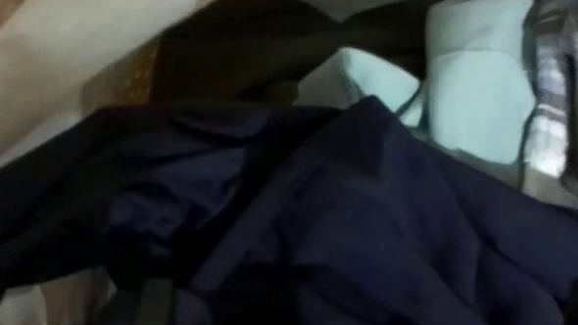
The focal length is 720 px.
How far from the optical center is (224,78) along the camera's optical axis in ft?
1.04

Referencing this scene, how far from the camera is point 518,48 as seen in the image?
1.020ft

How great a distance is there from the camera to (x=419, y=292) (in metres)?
0.22

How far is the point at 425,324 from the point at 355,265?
2.8cm

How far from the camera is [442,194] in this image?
251 millimetres

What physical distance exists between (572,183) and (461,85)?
0.07 metres

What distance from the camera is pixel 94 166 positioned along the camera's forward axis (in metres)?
0.20

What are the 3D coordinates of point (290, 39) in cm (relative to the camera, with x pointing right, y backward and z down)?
(0.0, -32.1, -5.3)

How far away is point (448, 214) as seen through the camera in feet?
0.82

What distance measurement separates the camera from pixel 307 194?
9.25 inches

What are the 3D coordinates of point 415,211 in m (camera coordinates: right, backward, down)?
(0.043, -0.246, 0.017)

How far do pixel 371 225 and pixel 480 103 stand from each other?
0.10m

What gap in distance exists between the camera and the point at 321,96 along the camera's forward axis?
11.41 inches

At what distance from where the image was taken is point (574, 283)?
6.31 inches

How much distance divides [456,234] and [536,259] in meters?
0.03

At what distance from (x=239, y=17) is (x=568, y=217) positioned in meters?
0.16

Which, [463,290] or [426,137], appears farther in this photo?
[426,137]

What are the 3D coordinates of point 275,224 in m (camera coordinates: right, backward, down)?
(-0.004, -0.232, 0.020)

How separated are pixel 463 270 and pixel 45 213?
0.14 metres

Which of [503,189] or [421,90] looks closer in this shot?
[503,189]
